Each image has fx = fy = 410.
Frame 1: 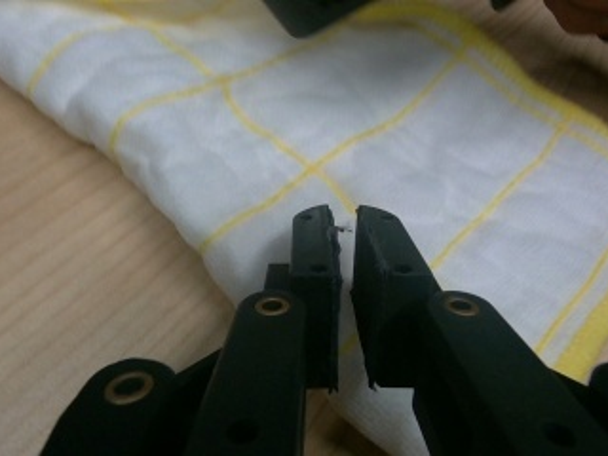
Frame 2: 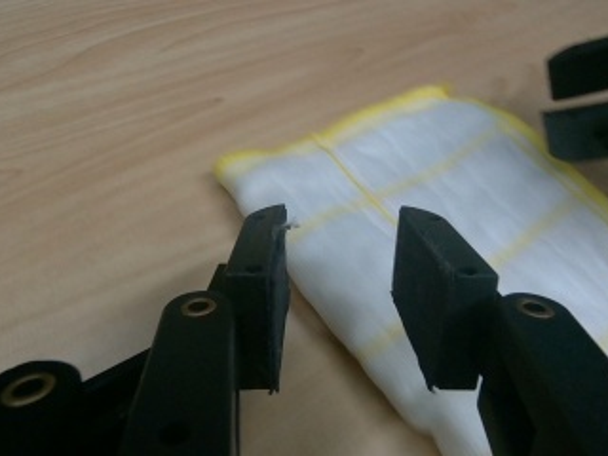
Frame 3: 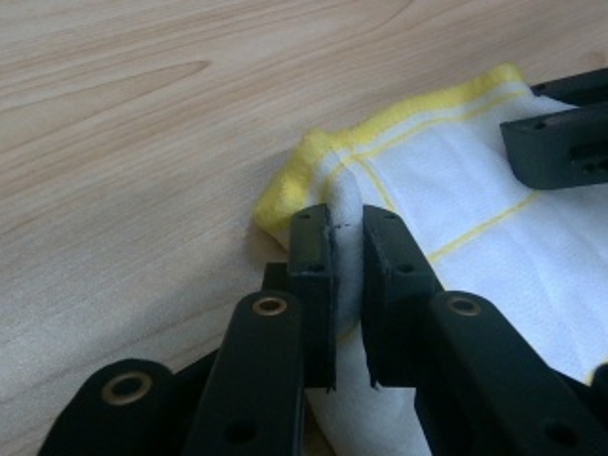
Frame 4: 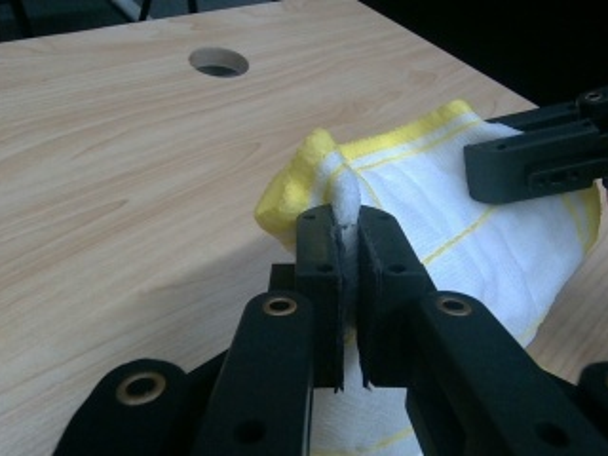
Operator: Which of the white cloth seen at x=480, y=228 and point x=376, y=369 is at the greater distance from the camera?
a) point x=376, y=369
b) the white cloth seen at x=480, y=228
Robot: b)
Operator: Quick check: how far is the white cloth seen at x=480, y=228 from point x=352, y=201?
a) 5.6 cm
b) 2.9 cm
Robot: a)
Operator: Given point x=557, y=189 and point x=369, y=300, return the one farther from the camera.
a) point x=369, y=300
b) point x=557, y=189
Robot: b)
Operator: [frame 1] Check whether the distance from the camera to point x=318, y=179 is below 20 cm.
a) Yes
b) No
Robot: a)
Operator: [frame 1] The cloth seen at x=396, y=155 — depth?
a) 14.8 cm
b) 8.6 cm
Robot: a)
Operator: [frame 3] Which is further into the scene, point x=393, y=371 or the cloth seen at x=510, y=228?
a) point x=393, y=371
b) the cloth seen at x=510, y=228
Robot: b)
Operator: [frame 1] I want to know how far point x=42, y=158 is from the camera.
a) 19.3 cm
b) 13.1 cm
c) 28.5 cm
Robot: b)
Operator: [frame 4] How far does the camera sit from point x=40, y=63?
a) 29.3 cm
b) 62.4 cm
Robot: a)
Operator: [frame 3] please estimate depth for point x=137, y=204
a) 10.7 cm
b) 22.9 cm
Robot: a)
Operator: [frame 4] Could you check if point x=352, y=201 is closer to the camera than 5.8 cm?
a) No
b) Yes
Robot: a)
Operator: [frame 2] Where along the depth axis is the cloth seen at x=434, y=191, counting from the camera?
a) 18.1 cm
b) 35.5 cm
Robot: a)
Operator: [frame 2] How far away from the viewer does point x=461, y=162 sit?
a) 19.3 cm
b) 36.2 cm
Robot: a)
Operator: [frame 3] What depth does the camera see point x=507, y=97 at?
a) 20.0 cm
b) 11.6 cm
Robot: b)
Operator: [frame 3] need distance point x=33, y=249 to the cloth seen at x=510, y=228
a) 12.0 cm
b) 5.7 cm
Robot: a)
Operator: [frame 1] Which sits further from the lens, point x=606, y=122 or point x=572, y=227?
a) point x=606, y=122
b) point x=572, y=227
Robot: a)
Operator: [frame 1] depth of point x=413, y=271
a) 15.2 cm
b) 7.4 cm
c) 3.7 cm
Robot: b)
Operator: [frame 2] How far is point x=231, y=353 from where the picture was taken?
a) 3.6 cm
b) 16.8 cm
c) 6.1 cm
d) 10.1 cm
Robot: c)
